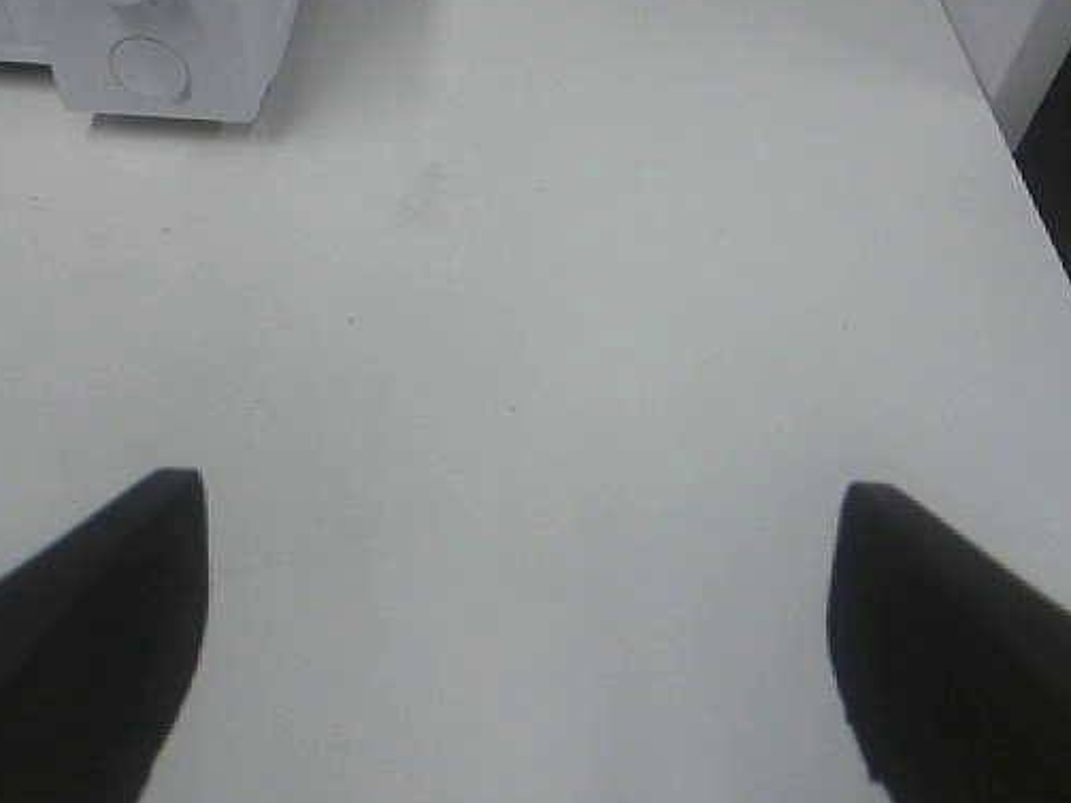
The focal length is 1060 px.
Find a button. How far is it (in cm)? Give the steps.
Position in the image: (145, 67)
Edge pixels: (111, 68), (186, 68)
Size in pixels = 186 − 111 = 75 px
Real size ≈ 3.5 cm
Distance from the camera = focal length × real size / size in pixels = 1060 × 3.5 / 75 = 49.5 cm
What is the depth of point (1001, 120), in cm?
61.0
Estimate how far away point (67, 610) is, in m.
0.088
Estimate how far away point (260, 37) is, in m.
0.511
